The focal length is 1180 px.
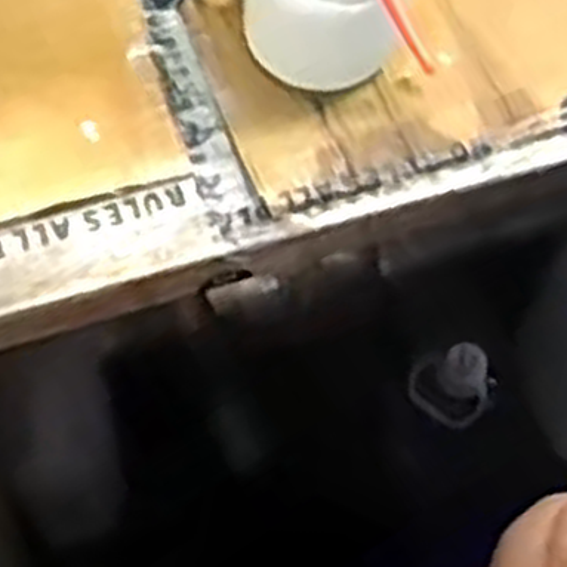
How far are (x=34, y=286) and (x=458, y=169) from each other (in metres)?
0.249

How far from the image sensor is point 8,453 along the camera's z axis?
1096 millimetres

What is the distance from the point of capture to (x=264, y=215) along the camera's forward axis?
2.156 feet

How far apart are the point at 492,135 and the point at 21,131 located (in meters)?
0.273

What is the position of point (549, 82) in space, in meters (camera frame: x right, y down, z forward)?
(0.162, -0.122, 0.717)

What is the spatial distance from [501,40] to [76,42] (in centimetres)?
25.9

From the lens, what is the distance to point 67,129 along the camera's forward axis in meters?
0.670

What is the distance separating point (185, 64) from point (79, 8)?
0.249ft

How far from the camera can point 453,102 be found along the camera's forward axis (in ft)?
2.279

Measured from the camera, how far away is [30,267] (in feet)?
2.094

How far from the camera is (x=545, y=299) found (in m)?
1.244

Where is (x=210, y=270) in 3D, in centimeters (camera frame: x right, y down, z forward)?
(-4.0, -0.8, 65.8)

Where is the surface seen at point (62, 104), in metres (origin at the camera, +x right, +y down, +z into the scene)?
(-0.128, -0.104, 0.676)

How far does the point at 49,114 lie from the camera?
67.3 centimetres

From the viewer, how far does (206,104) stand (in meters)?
0.689

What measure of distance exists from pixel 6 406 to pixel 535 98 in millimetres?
599

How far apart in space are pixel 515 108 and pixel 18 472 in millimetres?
628

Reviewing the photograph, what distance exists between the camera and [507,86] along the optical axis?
2.319 feet
